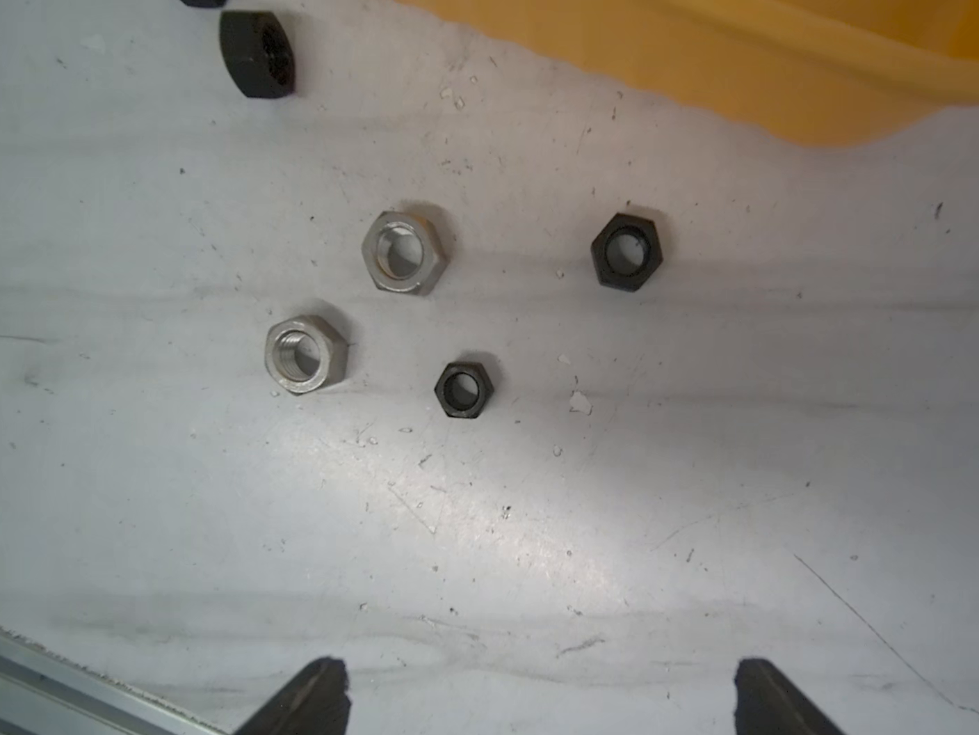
offset from gripper axis to the small black nut at (x=463, y=390) (inches; count right and down as positive): -1.2, -0.8
offset from gripper axis to the silver-grey nut at (x=402, y=248) (inches; positive means right and down): -1.9, -2.6
fingertip plane to the silver-grey nut at (x=402, y=248) (inches): 4.0
